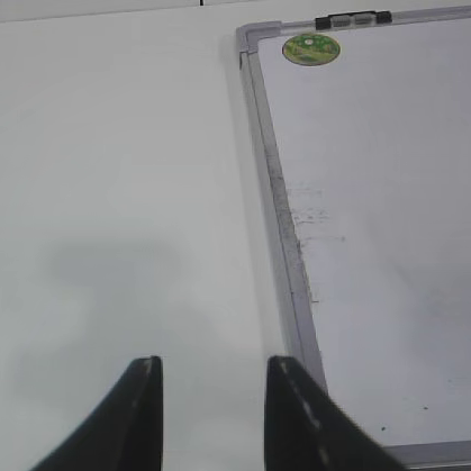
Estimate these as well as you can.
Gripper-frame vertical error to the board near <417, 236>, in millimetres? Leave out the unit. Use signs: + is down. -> 53
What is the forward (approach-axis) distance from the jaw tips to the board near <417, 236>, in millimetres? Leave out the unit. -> 266
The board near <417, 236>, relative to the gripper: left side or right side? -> right
